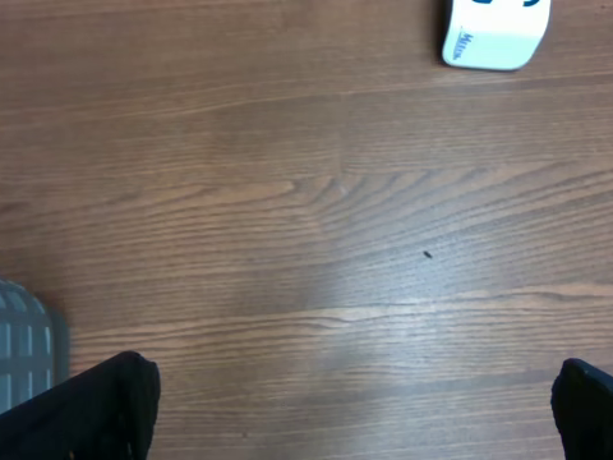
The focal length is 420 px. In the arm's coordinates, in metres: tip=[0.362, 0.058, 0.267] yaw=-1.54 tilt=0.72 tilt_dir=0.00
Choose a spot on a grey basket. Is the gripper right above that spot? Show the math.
Grey basket: at (4, 334)
Going straight down, the gripper lands at: (339, 352)
Gap right in the picture ~ -0.214 m
Gap up in the picture ~ 0.011 m
Picture right, in the arm's axes = (cos(yaw), sin(yaw)) = (cos(-1.54), sin(-1.54)) = (0.031, -1.000)
Picture up, in the arm's axes = (-sin(yaw), cos(yaw)) = (1.000, 0.031)
Move = gap right * picture right + gap up * picture up = -0.214 * (0.031, -1.000) + 0.011 * (1.000, 0.031) = (0.004, 0.214) m
Goal = tip + move = (0.362, 0.058) + (0.004, 0.214) = (0.366, 0.272) m
Length of the move = sqrt(0.004**2 + 0.214**2) = 0.214 m
Lined up (within 0.02 m)? 0.214 >= 0.02, so no
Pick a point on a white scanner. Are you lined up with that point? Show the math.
White scanner: at (497, 27)
Going straight down, the gripper lands at: (339, 352)
Gap right in the picture ~ 0.141 m
Gap up in the picture ~ 0.290 m
Picture right, in the arm's axes = (cos(yaw), sin(yaw)) = (cos(-1.54), sin(-1.54)) = (0.031, -1.000)
Picture up, in the arm's axes = (-sin(yaw), cos(yaw)) = (1.000, 0.031)
Move = gap right * picture right + gap up * picture up = 0.141 * (0.031, -1.000) + 0.290 * (1.000, 0.031) = (0.294, -0.132) m
Goal = tip + move = (0.362, 0.058) + (0.294, -0.132) = (0.656, -0.074) m
Length of the move = sqrt(0.294**2 + (-0.132)**2) = 0.322 m
Lined up (within 0.02 m)? 0.322 >= 0.02, so no
